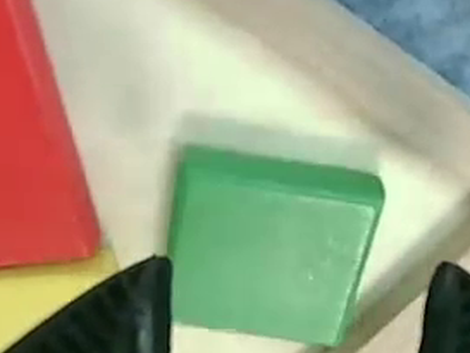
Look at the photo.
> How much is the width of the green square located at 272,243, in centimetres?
I'd put it at 3.5 centimetres.
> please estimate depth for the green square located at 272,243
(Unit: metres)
About 0.135 metres.
